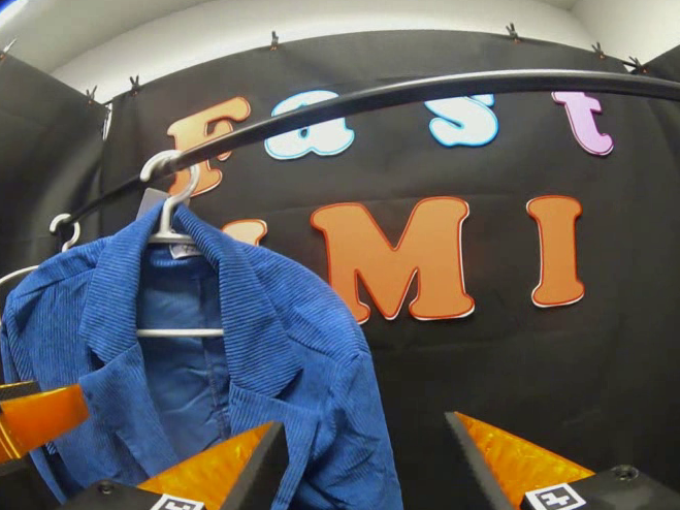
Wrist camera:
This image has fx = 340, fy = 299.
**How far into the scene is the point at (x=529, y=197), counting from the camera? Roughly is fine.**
28 in

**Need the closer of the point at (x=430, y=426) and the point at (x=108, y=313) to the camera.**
the point at (x=108, y=313)

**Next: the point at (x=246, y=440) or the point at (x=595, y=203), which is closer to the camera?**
the point at (x=246, y=440)

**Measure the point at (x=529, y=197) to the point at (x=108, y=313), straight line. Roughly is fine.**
33 in

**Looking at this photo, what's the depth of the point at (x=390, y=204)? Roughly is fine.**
29 in

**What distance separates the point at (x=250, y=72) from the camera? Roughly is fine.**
32 in

